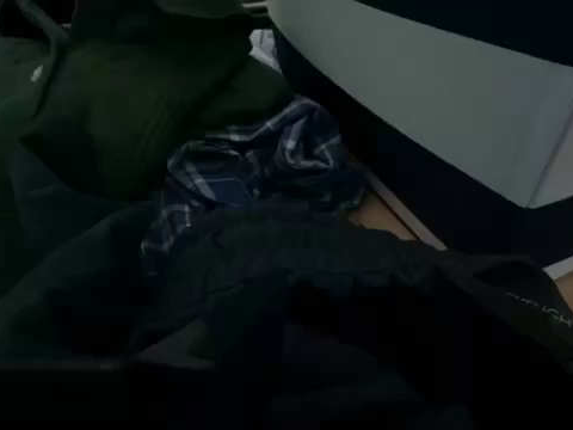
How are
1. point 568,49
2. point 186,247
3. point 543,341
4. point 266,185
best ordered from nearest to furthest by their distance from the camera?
point 543,341, point 568,49, point 186,247, point 266,185

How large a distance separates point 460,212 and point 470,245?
0.023m

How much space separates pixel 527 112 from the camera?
13.6 cm

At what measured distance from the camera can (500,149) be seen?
15.5 centimetres

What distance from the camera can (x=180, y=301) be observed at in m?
0.132

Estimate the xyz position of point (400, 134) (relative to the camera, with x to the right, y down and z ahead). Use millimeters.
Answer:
(67, -47, 220)

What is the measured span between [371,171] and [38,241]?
0.209 m

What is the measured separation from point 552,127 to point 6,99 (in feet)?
0.926

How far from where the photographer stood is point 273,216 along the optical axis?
6.28 inches

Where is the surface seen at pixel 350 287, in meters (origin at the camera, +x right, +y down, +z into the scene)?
(0.023, 0.025, 0.135)

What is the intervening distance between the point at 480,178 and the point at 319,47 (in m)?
0.145

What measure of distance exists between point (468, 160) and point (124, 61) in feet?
0.716

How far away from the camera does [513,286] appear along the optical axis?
0.137 m

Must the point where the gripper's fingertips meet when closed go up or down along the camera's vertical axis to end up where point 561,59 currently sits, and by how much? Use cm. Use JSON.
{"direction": "up", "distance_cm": 6.9}

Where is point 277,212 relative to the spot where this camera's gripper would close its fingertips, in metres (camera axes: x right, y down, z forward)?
(-0.024, -0.020, 0.057)

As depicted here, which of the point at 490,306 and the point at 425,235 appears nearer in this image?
the point at 490,306

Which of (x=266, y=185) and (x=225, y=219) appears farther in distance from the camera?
(x=266, y=185)

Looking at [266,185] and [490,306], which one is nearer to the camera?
[490,306]

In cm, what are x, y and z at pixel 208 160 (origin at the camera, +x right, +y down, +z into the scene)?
(-5.0, -3.5, 25.6)

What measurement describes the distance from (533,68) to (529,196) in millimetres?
55

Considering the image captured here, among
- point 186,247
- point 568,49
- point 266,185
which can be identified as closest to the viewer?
point 568,49

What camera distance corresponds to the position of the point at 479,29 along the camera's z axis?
0.137m

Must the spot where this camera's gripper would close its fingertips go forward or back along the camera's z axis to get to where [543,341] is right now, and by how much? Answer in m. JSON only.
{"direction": "back", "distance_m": 0.048}

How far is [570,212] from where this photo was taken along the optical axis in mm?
173

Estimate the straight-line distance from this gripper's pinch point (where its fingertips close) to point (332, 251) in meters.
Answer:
0.042

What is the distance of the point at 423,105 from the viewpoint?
0.614 ft

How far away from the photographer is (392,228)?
0.286 m
